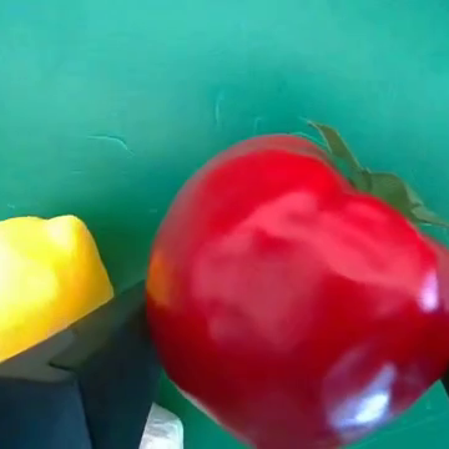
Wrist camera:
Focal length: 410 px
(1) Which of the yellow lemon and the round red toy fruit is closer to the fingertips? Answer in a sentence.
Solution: The fingertips lie closer to one of the round red toy fruit and the yellow lemon: the round red toy fruit.
